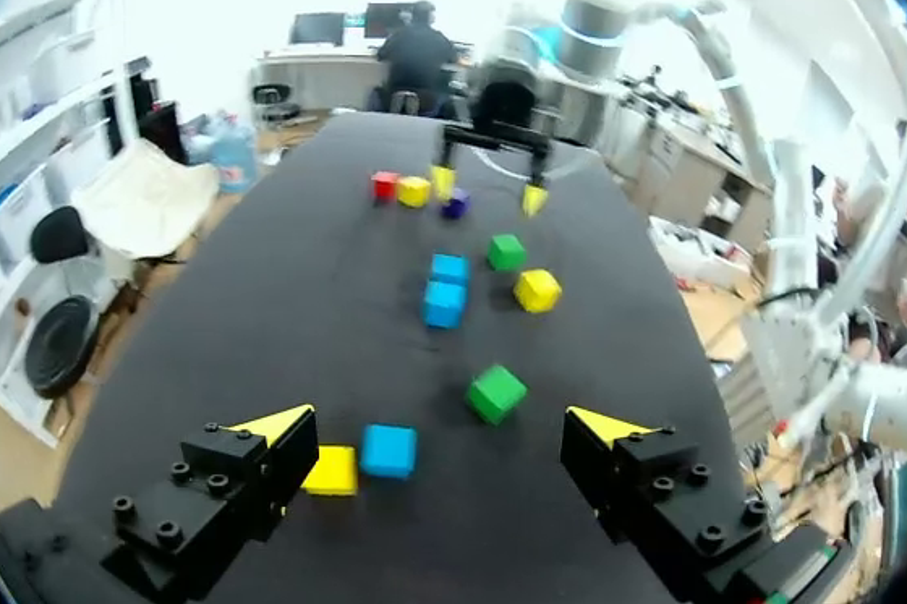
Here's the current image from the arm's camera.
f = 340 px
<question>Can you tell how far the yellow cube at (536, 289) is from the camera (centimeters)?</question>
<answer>33.9 cm.</answer>
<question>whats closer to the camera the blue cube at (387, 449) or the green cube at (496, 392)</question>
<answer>The blue cube.</answer>
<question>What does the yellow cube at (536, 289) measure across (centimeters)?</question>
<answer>4.9 cm.</answer>
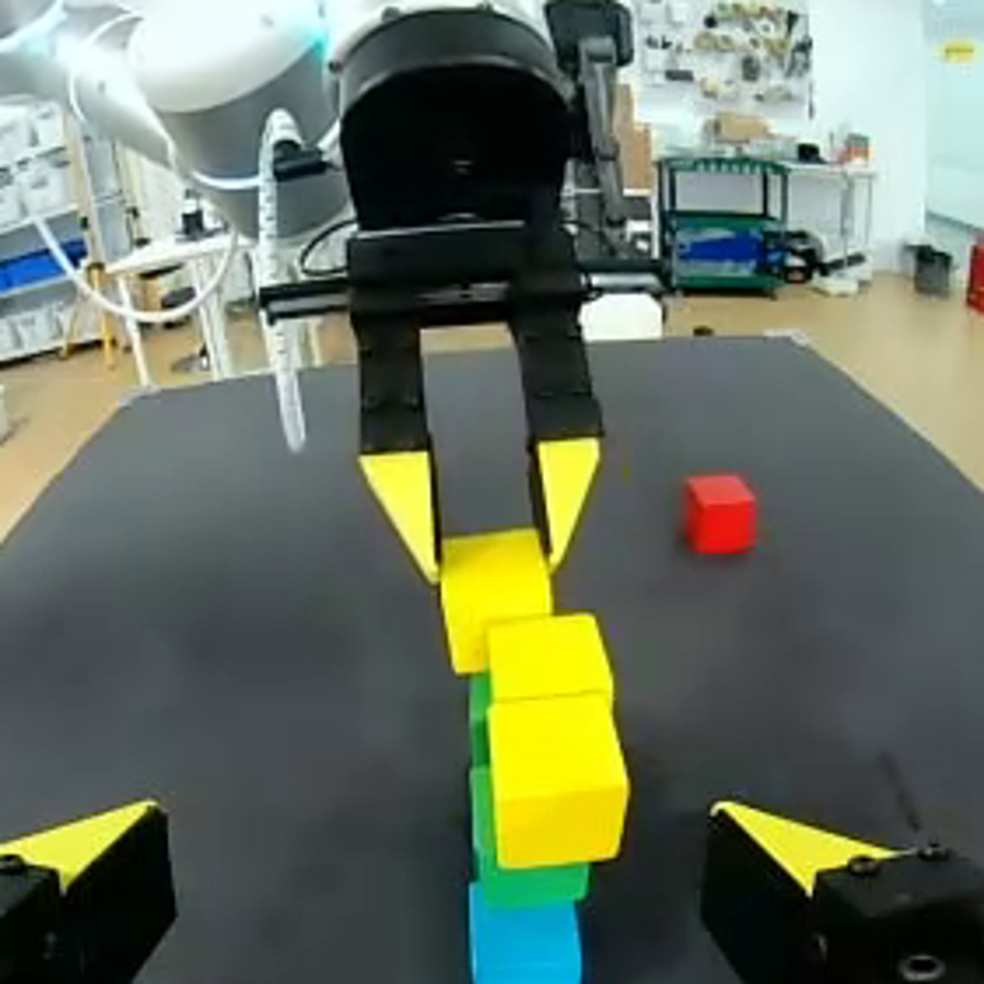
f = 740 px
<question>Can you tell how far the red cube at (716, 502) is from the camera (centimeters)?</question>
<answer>36.7 cm.</answer>
